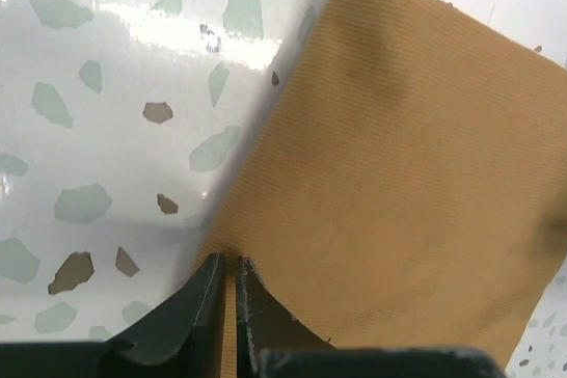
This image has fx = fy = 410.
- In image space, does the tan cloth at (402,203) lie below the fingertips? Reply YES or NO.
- NO
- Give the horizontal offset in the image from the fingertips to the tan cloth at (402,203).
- 7.0 centimetres right
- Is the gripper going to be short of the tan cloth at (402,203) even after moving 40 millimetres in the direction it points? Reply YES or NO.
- NO
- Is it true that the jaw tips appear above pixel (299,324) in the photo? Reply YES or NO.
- YES
